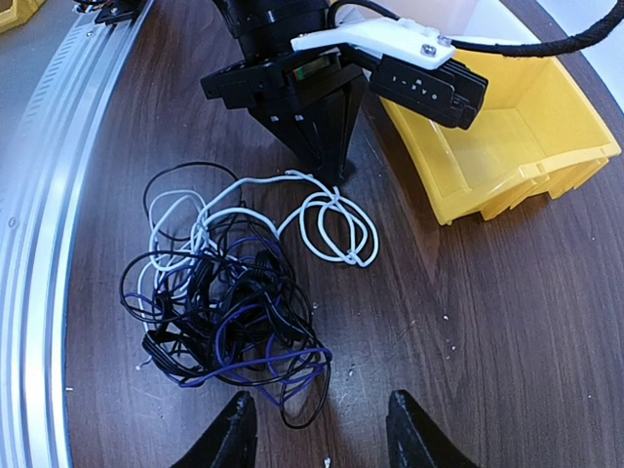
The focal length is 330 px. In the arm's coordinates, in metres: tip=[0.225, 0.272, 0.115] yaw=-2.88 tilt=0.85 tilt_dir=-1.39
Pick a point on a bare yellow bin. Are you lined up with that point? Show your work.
Bare yellow bin: at (538, 138)
Going straight down, the gripper lands at: (306, 393)
Error right in the image ~ 0.234 m
Error up in the image ~ 0.210 m
Image right, in the arm's axes = (cos(yaw), sin(yaw)) = (cos(-2.88), sin(-2.88)) = (-0.966, -0.259)
Image up, in the arm's axes = (-sin(yaw), cos(yaw)) = (0.259, -0.966)
Move = error right * image right + error up * image up = 0.234 * (-0.966, -0.259) + 0.210 * (0.259, -0.966) = (-0.172, -0.263) m
Goal = tip + move = (0.225, 0.272) + (-0.172, -0.263) = (0.053, 0.009) m
Length of the move = sqrt((-0.172)**2 + (-0.263)**2) = 0.314 m
Lined up (within 0.02 m)? 0.314 >= 0.02, so no
